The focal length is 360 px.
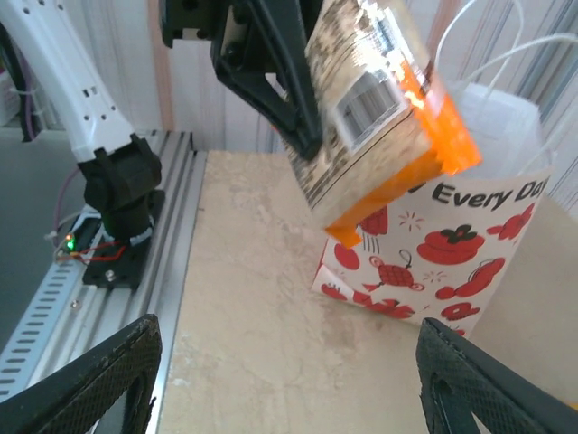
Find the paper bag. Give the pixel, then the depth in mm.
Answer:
(434, 262), 333 mm

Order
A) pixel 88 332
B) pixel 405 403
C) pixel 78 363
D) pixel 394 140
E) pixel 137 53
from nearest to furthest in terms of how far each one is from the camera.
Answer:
pixel 78 363, pixel 394 140, pixel 405 403, pixel 88 332, pixel 137 53

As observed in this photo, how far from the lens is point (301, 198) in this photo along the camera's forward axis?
638mm

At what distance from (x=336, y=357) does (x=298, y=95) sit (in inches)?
13.91

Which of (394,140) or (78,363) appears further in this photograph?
(394,140)

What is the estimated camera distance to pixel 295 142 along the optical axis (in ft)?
0.487

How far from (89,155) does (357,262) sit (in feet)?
1.061

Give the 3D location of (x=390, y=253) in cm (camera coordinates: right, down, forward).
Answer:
(10.1, 3.8, 34.6)

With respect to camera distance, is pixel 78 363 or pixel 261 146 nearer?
pixel 78 363

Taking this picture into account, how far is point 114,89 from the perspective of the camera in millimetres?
707

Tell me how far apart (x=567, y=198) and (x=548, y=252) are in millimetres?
174

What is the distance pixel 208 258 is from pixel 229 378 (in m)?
0.178

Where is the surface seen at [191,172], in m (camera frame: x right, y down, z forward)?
(-0.179, -0.080, 0.672)

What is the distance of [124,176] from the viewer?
42.2cm

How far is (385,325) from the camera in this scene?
0.454m

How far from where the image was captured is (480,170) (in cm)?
45.4

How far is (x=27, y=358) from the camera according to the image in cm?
37.6

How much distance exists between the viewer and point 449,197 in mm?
273
